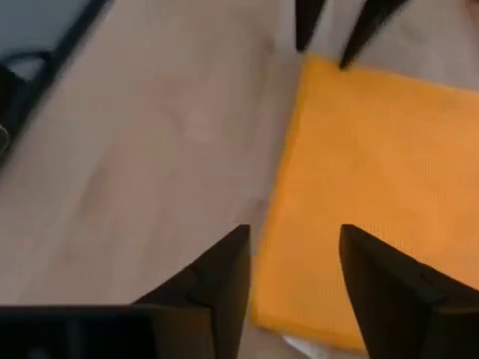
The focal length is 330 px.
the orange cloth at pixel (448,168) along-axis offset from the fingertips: 0.111 m
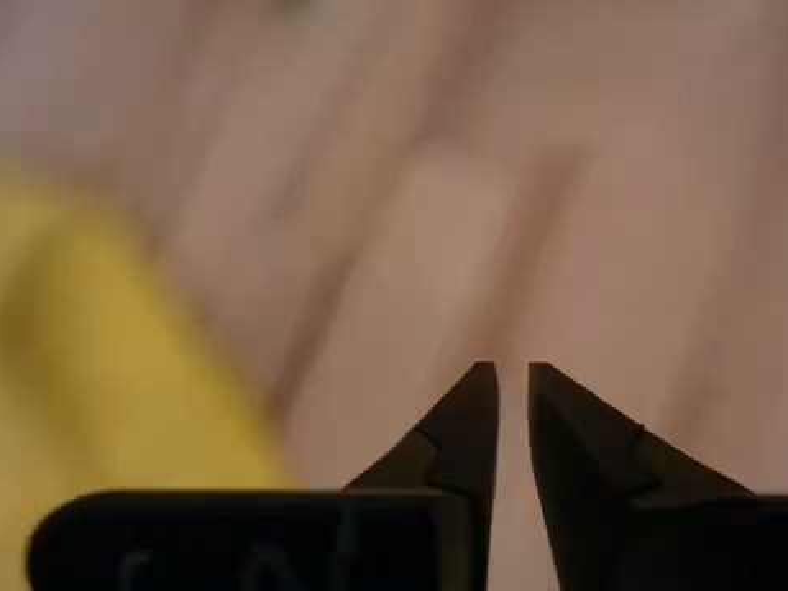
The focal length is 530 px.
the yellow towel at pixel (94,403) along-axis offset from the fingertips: 0.057 m
